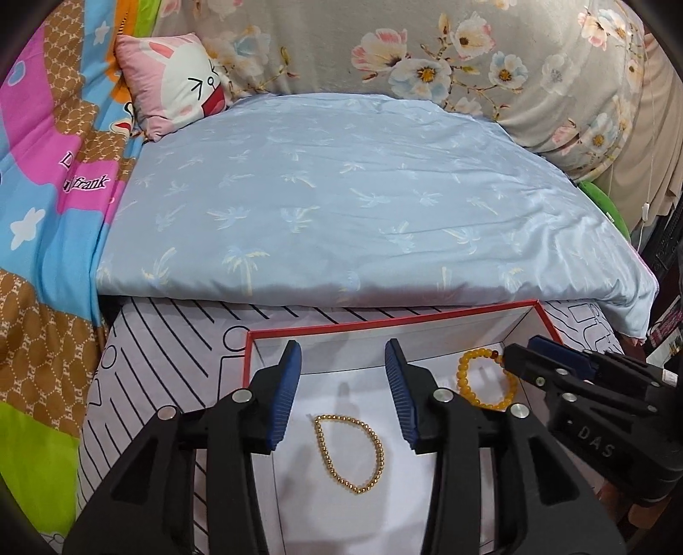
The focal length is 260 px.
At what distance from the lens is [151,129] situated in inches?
17.51

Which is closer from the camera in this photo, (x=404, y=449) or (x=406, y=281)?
(x=404, y=449)

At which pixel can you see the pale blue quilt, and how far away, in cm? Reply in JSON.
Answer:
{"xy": [342, 205], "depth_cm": 29.3}

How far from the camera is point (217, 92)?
60.6 centimetres

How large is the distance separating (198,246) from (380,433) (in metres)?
0.228

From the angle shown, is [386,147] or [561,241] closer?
[561,241]

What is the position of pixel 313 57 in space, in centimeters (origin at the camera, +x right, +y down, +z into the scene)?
(-9.2, -71.2, 62.8)

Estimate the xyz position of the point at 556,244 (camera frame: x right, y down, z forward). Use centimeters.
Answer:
(33.4, -5.1, 30.5)

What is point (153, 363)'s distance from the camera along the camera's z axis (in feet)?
0.582

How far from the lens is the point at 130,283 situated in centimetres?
19.5

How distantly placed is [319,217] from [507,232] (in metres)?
0.245

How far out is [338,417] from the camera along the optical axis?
170 millimetres

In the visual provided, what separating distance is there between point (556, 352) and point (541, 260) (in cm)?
19.8

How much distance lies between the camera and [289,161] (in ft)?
1.208

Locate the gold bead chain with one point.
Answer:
(349, 454)

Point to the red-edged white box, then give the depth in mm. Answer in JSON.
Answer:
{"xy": [384, 325], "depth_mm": 160}

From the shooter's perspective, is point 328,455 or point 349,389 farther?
point 349,389

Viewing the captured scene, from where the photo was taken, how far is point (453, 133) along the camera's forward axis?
0.620 metres

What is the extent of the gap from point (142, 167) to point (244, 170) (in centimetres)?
23.9

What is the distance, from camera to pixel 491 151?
60.3 centimetres
